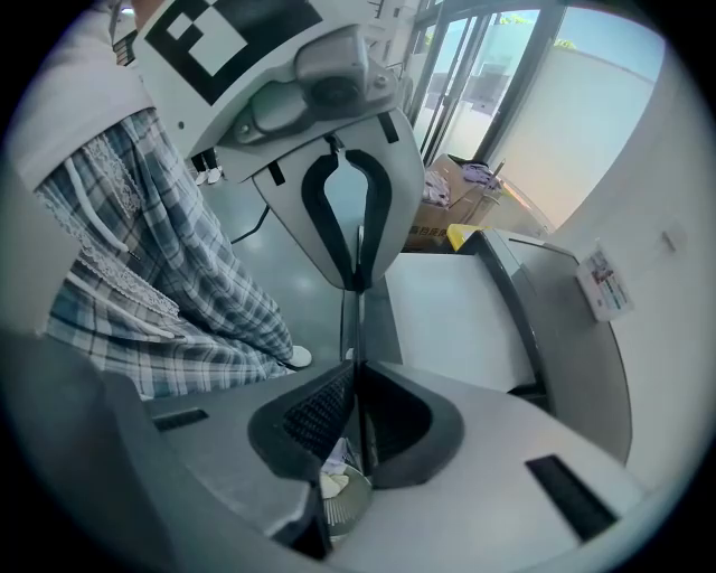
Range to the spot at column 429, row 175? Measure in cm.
Somewhere near 107.8 cm.
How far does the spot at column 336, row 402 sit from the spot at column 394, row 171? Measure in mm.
It comes to 133 mm.
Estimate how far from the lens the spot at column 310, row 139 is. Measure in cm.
Roughly 7.2 cm from the viewpoint.
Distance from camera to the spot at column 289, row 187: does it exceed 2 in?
yes
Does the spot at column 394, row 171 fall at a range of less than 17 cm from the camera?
yes
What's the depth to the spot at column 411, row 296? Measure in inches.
Depth: 6.9 in.
